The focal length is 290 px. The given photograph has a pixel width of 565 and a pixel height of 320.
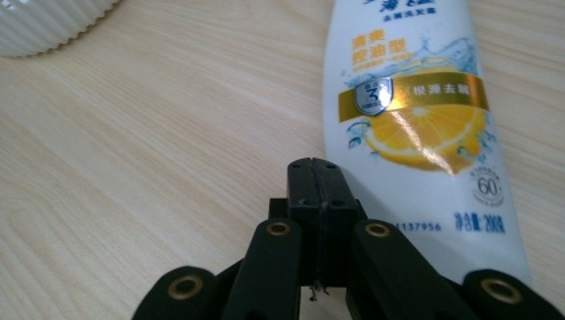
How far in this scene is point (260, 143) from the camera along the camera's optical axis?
0.140 meters

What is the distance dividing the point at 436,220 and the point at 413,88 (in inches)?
1.85

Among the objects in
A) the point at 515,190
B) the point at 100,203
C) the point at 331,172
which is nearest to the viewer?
the point at 331,172

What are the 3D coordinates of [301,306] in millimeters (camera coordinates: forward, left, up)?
(91, -7, -46)

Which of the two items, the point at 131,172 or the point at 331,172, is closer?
the point at 331,172

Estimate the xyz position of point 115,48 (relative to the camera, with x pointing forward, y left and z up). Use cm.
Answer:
(18.2, 10.5, 7.1)

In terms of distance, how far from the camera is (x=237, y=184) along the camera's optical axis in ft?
0.440

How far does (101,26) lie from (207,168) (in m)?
0.137

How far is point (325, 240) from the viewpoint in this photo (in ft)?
0.251

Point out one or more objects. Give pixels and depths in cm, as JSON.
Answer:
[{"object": "bottle", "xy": [412, 114], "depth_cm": 10.3}]

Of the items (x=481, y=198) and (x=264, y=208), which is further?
(x=264, y=208)

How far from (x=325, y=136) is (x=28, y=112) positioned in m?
0.179

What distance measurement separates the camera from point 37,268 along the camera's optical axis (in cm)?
13.5

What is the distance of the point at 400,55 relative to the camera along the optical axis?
10.9 centimetres

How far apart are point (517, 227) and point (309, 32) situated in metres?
0.131

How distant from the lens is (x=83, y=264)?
0.132 meters

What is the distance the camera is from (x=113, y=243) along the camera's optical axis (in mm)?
133

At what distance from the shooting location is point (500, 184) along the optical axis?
9.8 centimetres
